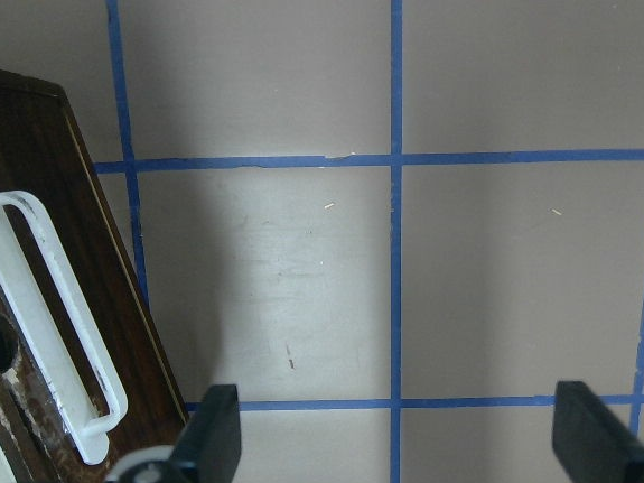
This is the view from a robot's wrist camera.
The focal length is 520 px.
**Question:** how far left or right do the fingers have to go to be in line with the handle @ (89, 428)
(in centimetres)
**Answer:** left: 19

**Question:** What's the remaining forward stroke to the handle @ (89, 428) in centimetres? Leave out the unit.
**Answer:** 16

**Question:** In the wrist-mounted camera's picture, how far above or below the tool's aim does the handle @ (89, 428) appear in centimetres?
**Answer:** down: 10

